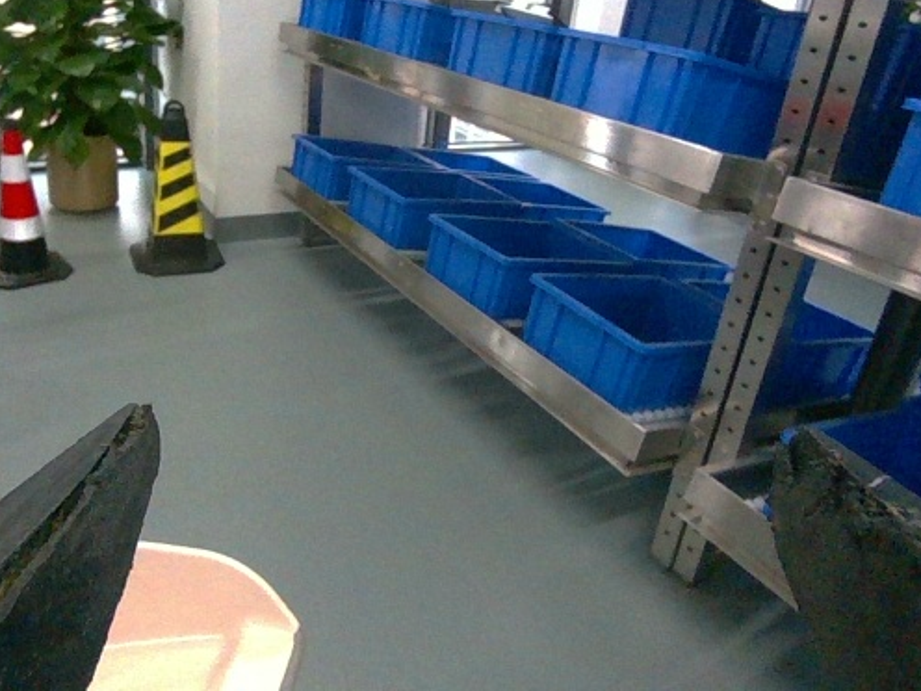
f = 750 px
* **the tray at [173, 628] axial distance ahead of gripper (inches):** 3.2
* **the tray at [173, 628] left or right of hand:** left
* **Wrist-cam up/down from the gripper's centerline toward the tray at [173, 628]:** down
